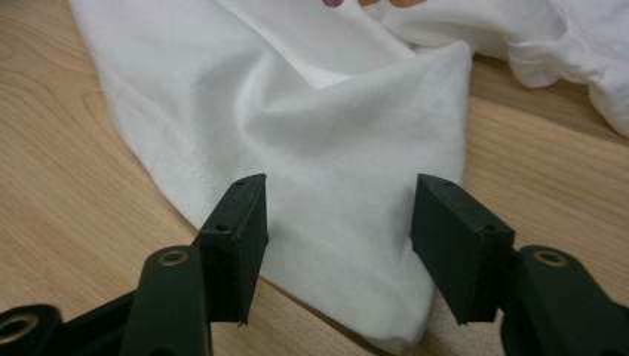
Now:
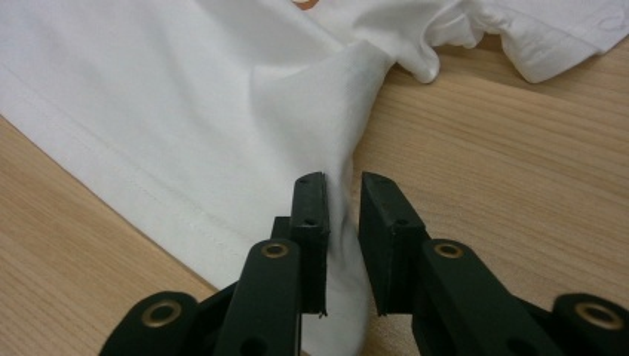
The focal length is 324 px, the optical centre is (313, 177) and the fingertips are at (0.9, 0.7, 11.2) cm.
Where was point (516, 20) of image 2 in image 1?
[611, 68]
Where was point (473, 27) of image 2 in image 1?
[550, 73]
